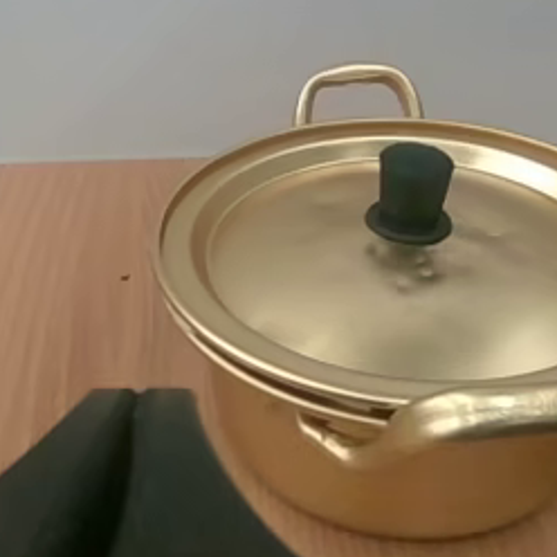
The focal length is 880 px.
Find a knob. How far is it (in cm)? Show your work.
Pixel: (414, 174)
Edges: (407, 243), (411, 142)
Size in pixels = sqrt((411 - 407)^2 + (243 - 142)^2) = 101 px
Actual size ≈ 3.2 cm
Depth = focal length * actual size / size in pixels = 880 * 3.2 / 101 = 27.9 cm
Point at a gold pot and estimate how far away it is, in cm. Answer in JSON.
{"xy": [425, 304], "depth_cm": 25.2}
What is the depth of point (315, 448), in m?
0.245
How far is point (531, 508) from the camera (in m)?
0.265
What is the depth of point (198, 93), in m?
0.480
